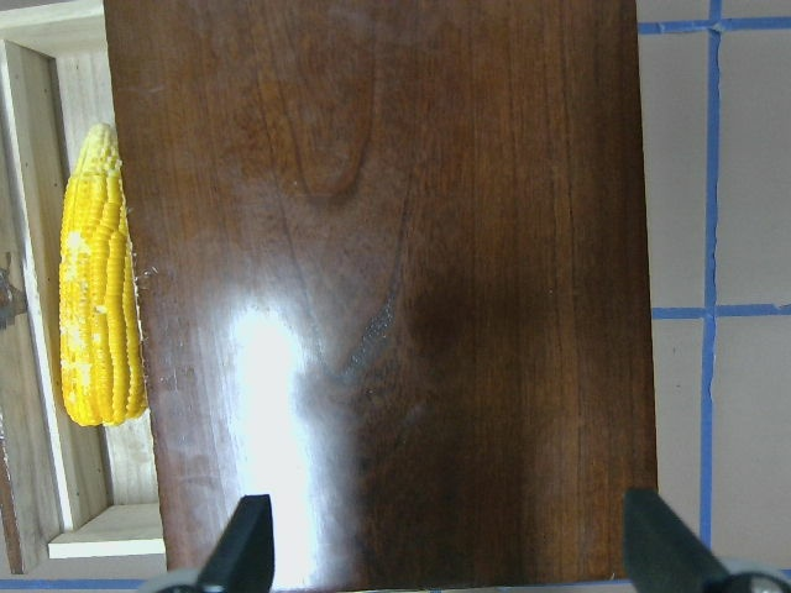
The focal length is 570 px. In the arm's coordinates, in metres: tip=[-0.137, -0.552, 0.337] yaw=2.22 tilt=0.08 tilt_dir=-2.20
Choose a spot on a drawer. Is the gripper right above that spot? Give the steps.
Drawer: at (37, 185)
Going straight down, the gripper lands at: (431, 402)
Offset right in the picture ≈ -0.248 m
Offset up in the picture ≈ 0.128 m
Picture right, in the arm's axes = (cos(yaw), sin(yaw)) = (cos(2.22), sin(2.22)) = (-0.605, 0.797)
Picture up, in the arm's axes = (-sin(yaw), cos(yaw)) = (-0.797, -0.605)
Move = offset right · picture right + offset up · picture up = -0.248 · (-0.605, 0.797) + 0.128 · (-0.797, -0.605) = (0.048, -0.275) m
Goal = tip + move = (-0.137, -0.552) + (0.048, -0.275) = (-0.089, -0.827) m
Distance to move = √(0.048² + (-0.275)²) = 0.279 m
Lined up (within 0.02 m)? 0.279 ≥ 0.02, so no
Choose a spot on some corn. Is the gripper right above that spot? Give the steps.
Corn: at (100, 298)
Going straight down, the gripper lands at: (431, 402)
Offset right in the picture ≈ -0.197 m
Offset up in the picture ≈ 0.056 m
Picture right, in the arm's axes = (cos(yaw), sin(yaw)) = (cos(2.22), sin(2.22)) = (-0.605, 0.797)
Picture up, in the arm's axes = (-sin(yaw), cos(yaw)) = (-0.797, -0.605)
Move = offset right · picture right + offset up · picture up = -0.197 · (-0.605, 0.797) + 0.056 · (-0.797, -0.605) = (0.075, -0.191) m
Goal = tip + move = (-0.137, -0.552) + (0.075, -0.191) = (-0.062, -0.743) m
Distance to move = √(0.075² + (-0.191)²) = 0.205 m
Lined up (within 0.02 m)? 0.205 ≥ 0.02, so no
